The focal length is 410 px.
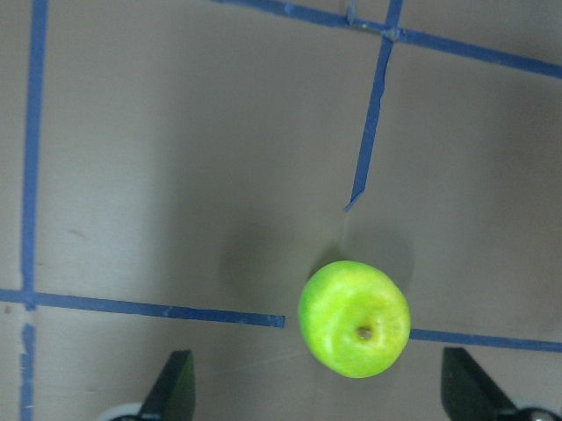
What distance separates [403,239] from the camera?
0.36m

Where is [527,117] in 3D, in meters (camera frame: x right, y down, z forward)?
(0.213, -0.082, 0.356)

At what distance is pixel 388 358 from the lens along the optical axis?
309mm

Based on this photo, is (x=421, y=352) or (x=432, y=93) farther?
(x=421, y=352)

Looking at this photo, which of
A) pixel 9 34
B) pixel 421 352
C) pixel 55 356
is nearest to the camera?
pixel 9 34

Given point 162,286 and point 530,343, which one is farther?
point 530,343

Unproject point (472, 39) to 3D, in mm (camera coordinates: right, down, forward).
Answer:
(157, -143, 338)

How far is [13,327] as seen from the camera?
0.33 metres

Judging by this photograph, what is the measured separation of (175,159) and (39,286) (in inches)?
6.00

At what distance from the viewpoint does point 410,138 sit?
34.6cm

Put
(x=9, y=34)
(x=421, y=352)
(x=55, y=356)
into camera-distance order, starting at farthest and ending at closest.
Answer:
1. (x=421, y=352)
2. (x=55, y=356)
3. (x=9, y=34)

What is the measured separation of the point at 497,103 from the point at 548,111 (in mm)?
50

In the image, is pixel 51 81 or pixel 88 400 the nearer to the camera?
pixel 51 81

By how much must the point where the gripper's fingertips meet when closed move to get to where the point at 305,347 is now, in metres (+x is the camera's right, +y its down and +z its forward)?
(0.006, 0.065, 0.204)

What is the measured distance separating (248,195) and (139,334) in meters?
0.15

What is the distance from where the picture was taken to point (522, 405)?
15.70 inches

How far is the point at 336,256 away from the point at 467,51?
0.20 m

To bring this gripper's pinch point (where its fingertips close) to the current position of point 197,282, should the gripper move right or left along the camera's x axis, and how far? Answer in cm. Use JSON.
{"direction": "left", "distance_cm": 8.6}

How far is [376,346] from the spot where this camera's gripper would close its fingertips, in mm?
161

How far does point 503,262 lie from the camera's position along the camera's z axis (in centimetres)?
37.5

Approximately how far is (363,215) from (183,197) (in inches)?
6.01

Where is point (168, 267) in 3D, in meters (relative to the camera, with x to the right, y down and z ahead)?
(-0.097, 0.048, 0.339)

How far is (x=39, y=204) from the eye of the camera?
1.052ft

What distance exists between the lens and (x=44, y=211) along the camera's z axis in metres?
0.32

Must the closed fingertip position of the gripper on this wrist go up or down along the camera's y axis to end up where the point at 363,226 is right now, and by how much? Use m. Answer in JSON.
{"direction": "up", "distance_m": 0.044}

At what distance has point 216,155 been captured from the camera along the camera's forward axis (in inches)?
12.97

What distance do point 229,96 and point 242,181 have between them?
6.8 cm
